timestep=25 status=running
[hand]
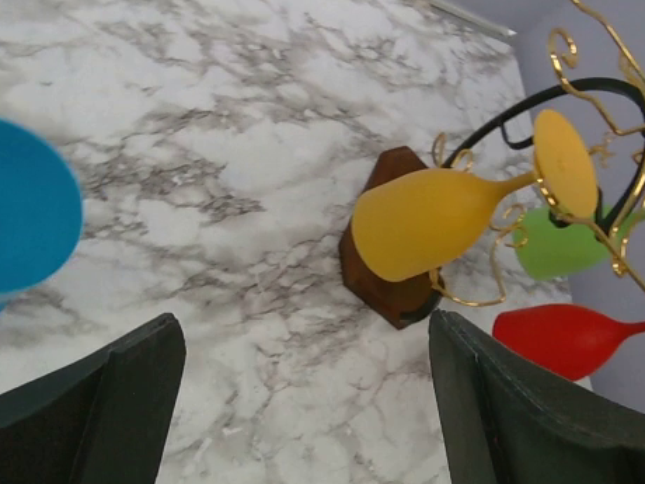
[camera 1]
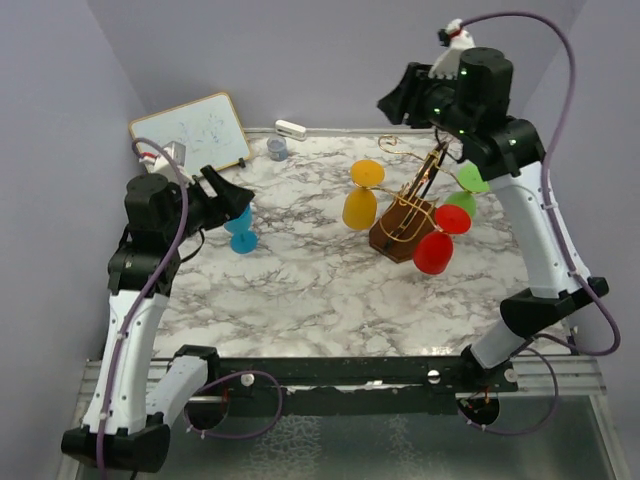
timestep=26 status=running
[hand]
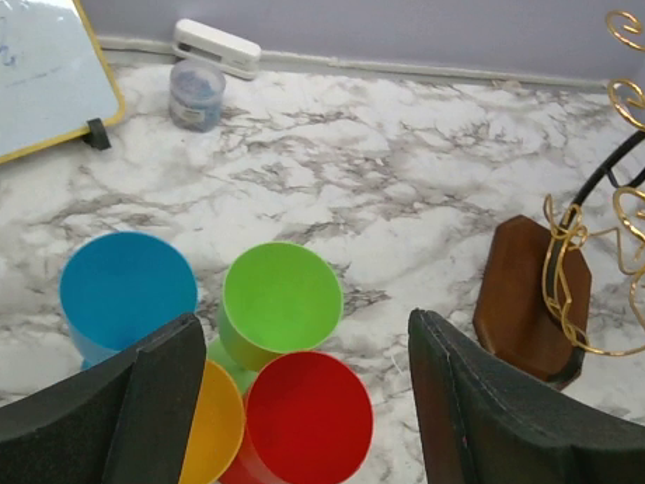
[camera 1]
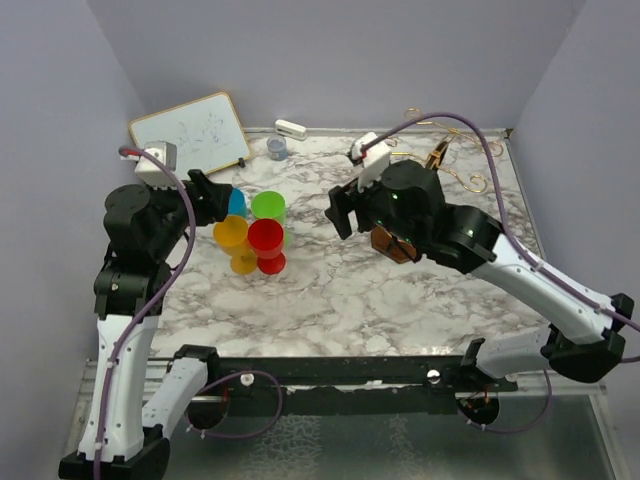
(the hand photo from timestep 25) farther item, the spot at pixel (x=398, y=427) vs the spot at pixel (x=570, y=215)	The spot at pixel (x=398, y=427)
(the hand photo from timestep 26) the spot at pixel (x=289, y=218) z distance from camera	60.6 centimeters
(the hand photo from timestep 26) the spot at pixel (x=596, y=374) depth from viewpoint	62.4 centimeters
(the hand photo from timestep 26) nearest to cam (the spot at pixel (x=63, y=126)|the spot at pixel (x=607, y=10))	The spot at pixel (x=63, y=126)
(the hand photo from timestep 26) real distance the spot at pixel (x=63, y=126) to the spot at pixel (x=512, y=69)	67.5 centimeters
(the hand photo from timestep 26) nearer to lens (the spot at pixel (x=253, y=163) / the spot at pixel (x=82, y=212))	The spot at pixel (x=82, y=212)
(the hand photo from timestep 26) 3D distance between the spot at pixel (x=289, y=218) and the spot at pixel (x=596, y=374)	39.8 centimeters
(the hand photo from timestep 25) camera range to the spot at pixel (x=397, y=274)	45.2 centimeters
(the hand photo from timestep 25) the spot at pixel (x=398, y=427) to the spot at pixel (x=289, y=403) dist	14.0 centimeters
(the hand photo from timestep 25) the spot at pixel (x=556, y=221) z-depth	46.1 centimeters
